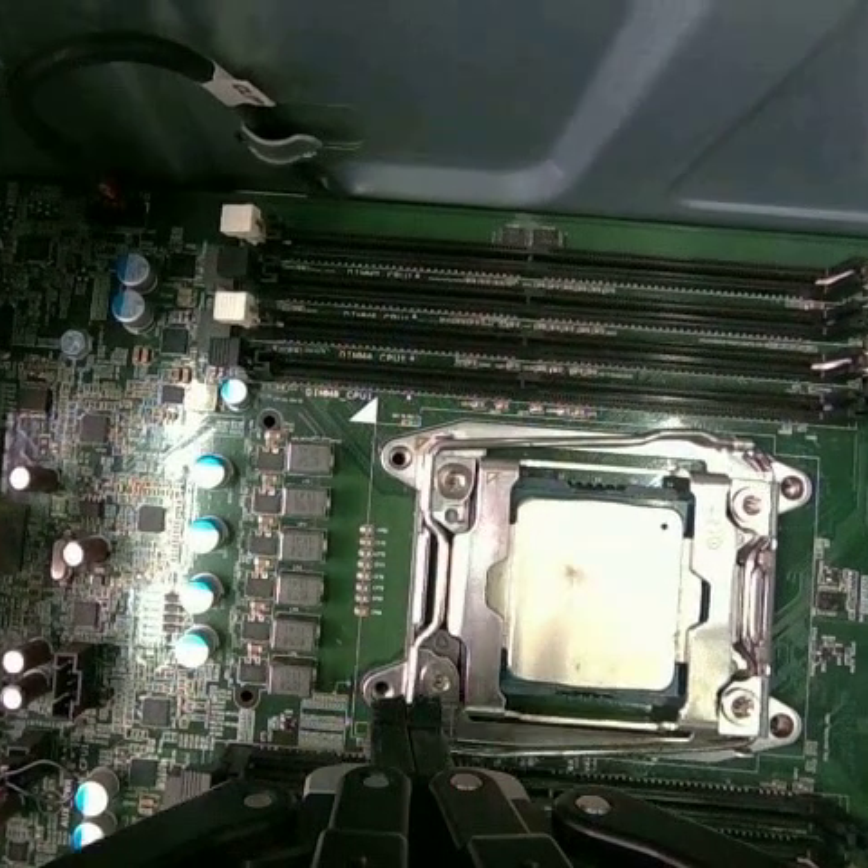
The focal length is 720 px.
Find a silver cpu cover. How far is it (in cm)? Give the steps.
Location: (592, 579)
Opposite edges: (411, 584), (771, 598)
Apparent span = sqrt((771 - 411)^2 + (598 - 584)^2) = 360 px
True span: about 8.3 cm
Depth = focal length * true span / apparent span = 720 * 8.3 / 360 = 16.6 cm
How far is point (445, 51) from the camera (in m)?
0.124
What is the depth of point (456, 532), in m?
0.168
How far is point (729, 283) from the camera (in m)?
0.171
